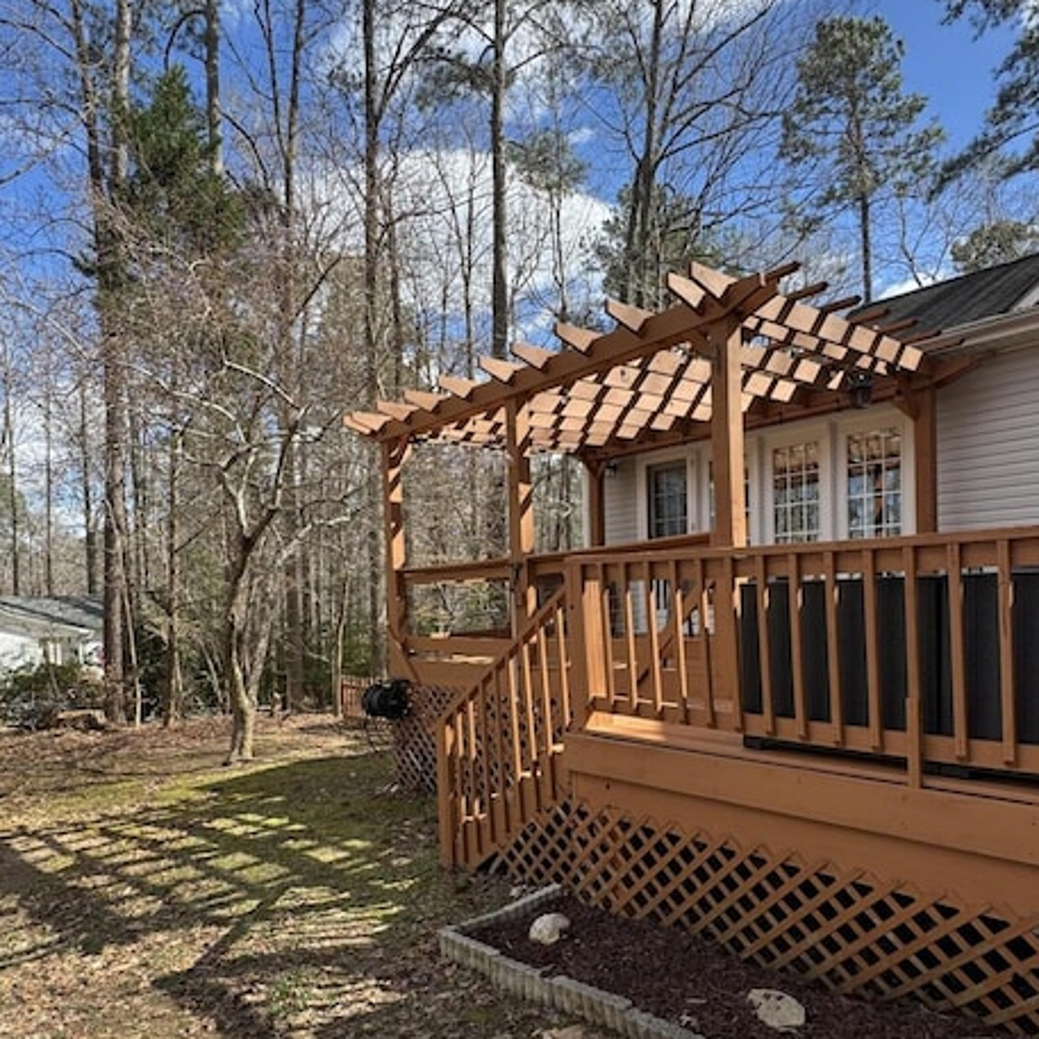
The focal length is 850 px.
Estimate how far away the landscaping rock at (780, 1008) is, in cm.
324.6
